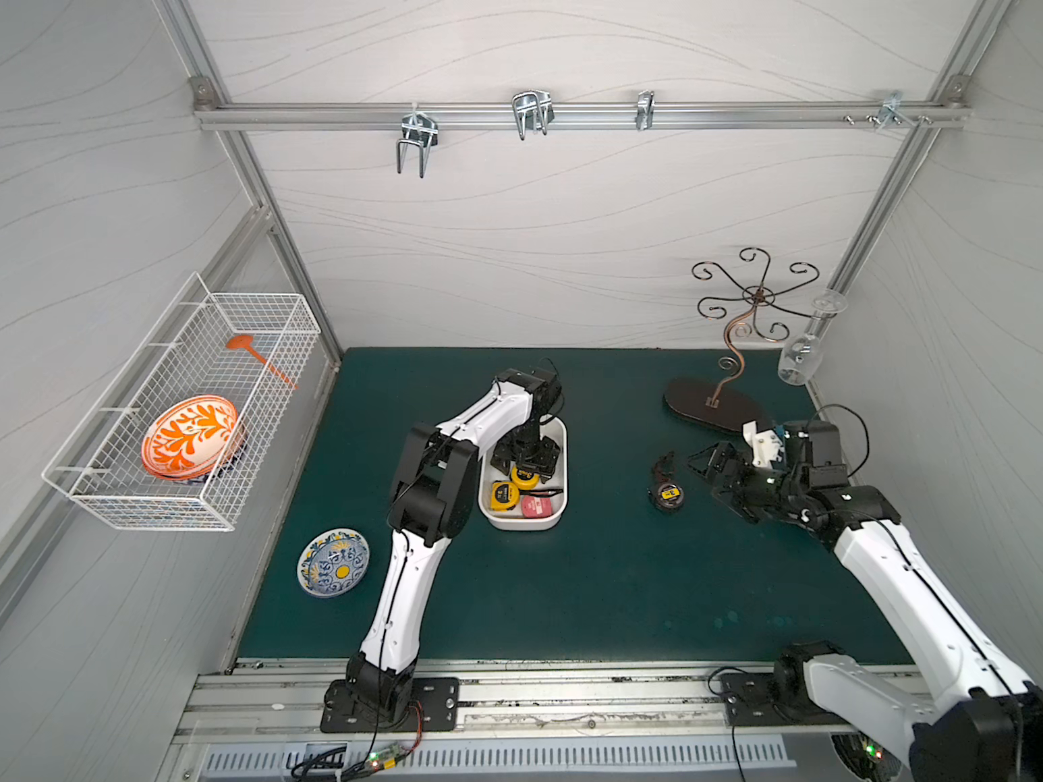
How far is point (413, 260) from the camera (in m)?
1.065
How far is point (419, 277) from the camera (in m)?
1.096
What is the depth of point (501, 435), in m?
0.703
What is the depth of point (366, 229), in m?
1.001
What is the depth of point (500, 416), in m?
0.700
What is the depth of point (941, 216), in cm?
85.4
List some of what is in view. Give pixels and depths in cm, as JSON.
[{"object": "purple black round tape measure", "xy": [670, 494], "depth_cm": 94.4}, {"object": "blue yellow patterned bowl", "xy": [337, 559], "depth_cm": 88.5}, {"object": "clear wine glass", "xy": [799, 357], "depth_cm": 90.5}, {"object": "copper hook stand dark base", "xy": [723, 402], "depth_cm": 110.9}]
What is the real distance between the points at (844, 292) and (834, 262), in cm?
7.3
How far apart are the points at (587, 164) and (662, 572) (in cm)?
76.0
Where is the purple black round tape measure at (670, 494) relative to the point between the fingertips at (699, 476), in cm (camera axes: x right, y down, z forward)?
-1.4, 5.7, 13.8
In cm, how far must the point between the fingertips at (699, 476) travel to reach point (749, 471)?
10.5
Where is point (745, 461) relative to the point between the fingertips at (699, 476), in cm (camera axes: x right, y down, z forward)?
3.8, -3.7, -9.5
